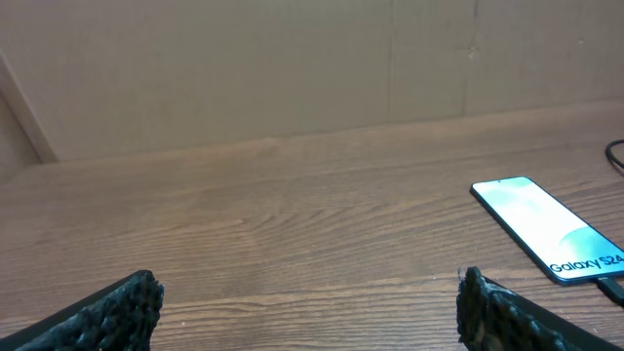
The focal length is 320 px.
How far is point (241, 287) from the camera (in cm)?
31.1
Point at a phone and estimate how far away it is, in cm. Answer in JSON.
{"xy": [577, 256], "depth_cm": 28.6}
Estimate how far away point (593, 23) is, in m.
0.547
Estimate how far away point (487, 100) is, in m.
0.608
